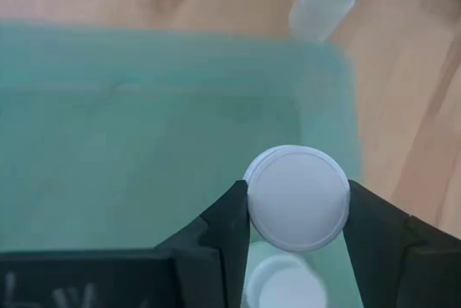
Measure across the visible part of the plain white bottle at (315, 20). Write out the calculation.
Physical span ≈ 4.4 cm
Endpoints: (288, 20), (341, 20)
Span in the image = 341 − 288 = 53 px
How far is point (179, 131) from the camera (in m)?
0.212
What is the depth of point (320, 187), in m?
0.097
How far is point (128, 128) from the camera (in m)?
0.204
